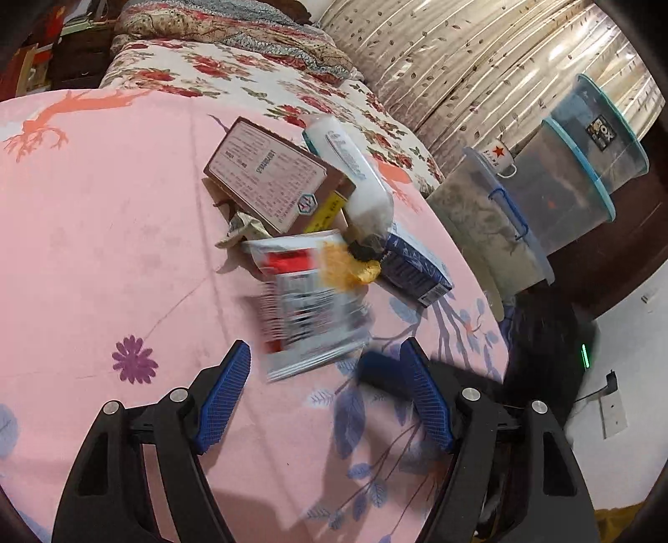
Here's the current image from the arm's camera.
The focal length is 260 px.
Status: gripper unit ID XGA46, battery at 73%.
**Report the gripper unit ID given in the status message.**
The gripper unit ID is XGA46.

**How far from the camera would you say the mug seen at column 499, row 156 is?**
537 mm

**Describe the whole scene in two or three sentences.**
A two-fingered gripper with blue ribbed pads reaches over a pink cloth printed with leaves and flowers, where a few packages and a white bottle are grouped together. Behind them is a bed with floral bedding in front of a shiny patterned curtain. Clear plastic containers are stacked on the right, near a white wall with an outlet.

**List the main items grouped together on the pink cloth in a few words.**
Brown box, white bottle, plastic packet, dark blue box.

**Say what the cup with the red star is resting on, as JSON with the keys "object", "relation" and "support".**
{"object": "cup with red star", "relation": "on", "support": "plastic storage container"}

